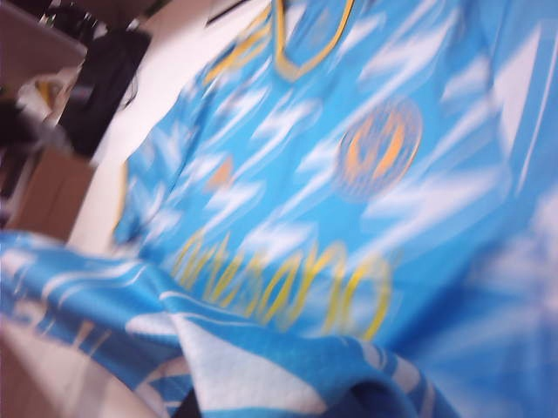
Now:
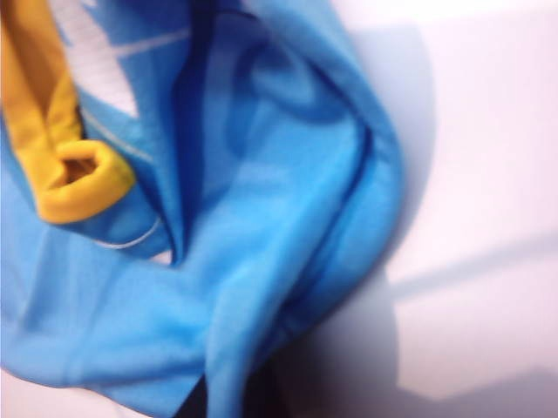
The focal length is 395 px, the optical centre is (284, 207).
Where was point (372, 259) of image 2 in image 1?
out of view
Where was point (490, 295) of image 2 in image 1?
out of view
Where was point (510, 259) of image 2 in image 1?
out of view
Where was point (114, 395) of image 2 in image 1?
out of view
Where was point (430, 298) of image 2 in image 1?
out of view
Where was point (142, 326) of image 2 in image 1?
out of view
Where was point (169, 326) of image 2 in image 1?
out of view
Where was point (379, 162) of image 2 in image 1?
out of view
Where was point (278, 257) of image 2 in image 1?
out of view
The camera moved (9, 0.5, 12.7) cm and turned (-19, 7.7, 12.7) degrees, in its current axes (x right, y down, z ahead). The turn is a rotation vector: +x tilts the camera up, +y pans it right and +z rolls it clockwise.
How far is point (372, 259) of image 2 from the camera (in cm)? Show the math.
In image 1: out of view, so can't triangulate
Depth ≈ 8.1 cm
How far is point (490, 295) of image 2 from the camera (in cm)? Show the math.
In image 1: out of view, so can't triangulate
Depth ≈ 6.9 cm
